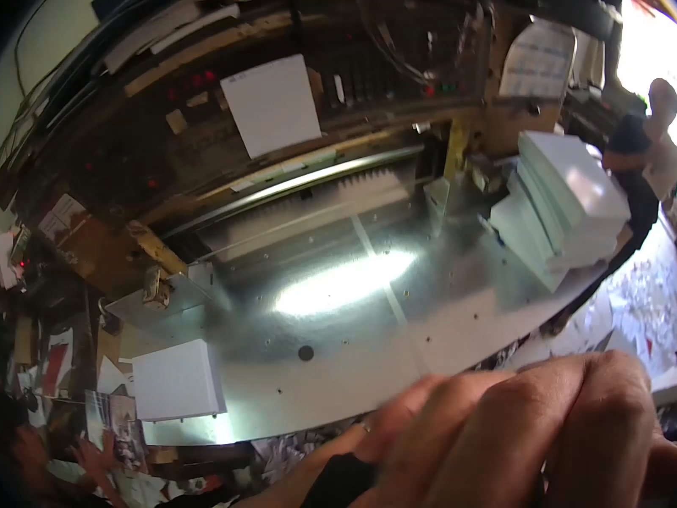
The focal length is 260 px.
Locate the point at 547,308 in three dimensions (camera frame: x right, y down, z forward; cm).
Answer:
(57.1, 14.9, 54.0)

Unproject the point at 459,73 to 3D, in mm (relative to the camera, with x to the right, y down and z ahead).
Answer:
(223, -339, 365)

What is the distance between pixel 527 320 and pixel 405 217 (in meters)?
0.48

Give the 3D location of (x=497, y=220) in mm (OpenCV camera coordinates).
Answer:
(467, -98, 666)

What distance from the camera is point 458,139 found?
0.60m

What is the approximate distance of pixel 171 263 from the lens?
0.63m

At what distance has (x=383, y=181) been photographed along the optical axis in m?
1.04

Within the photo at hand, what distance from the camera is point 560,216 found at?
1.421 feet

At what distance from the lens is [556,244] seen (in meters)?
0.46

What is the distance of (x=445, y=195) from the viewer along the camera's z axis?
698 mm

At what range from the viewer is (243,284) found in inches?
29.87

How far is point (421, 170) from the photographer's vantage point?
0.82m

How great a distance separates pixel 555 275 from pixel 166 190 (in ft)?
3.08

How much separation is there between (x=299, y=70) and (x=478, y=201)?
581mm

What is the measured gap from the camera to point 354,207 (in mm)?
1053

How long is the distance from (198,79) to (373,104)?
0.29m
